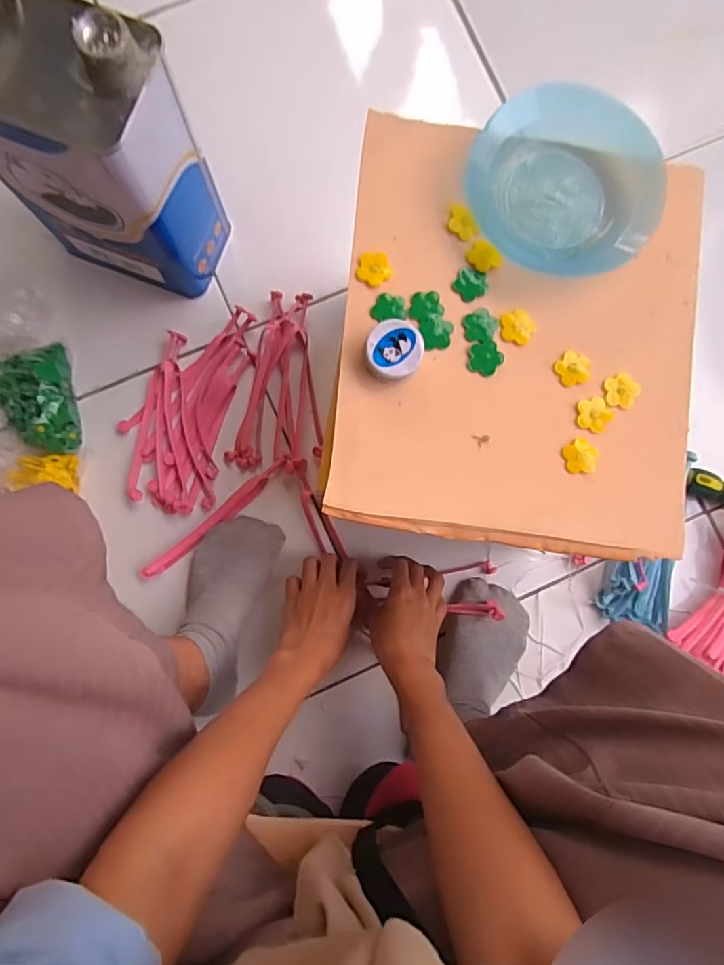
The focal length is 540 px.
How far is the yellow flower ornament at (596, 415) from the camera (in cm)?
36.4
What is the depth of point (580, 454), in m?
0.36
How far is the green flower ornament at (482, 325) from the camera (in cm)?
36.8
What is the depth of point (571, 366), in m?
0.37
